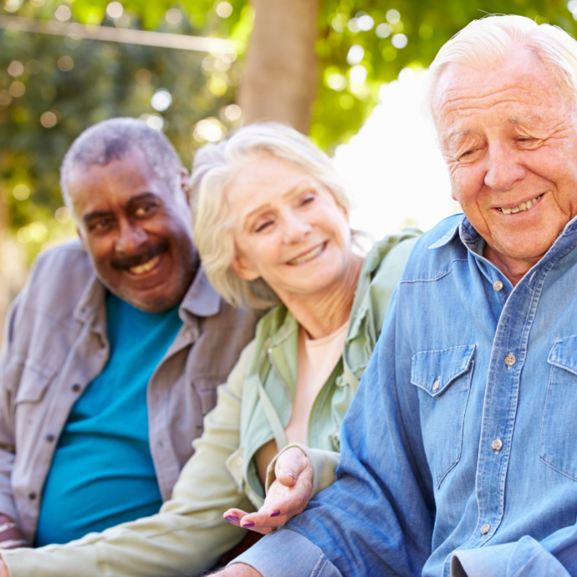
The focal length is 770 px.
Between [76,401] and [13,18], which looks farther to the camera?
[13,18]

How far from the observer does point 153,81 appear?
34.4 ft

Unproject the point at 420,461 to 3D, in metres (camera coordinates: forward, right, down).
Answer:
(1.96, 0.34, 0.44)

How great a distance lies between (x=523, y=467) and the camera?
5.24 feet

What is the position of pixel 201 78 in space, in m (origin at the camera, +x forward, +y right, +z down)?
(10.53, -1.19, -2.88)

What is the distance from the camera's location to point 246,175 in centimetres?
275

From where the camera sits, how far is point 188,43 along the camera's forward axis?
865 centimetres

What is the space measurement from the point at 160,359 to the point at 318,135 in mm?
2430

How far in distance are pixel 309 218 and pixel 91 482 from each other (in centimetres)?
130

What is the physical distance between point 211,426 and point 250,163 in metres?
0.95

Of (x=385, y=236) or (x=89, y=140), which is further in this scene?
(x=89, y=140)

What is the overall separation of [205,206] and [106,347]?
2.62 ft

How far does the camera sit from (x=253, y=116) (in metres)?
3.63

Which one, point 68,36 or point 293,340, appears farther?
point 68,36

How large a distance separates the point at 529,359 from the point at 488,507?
13.2 inches

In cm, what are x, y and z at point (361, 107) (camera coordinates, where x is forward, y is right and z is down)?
(500, 48, -118)

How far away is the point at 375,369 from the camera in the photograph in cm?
201

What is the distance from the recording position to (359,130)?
5077 mm

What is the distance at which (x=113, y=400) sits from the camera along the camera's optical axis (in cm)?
308

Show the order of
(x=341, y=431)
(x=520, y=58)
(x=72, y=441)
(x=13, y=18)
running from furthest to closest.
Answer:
(x=13, y=18) → (x=72, y=441) → (x=341, y=431) → (x=520, y=58)

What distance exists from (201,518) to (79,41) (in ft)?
28.9

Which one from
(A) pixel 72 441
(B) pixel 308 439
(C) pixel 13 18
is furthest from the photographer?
(C) pixel 13 18

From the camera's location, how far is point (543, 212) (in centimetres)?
164
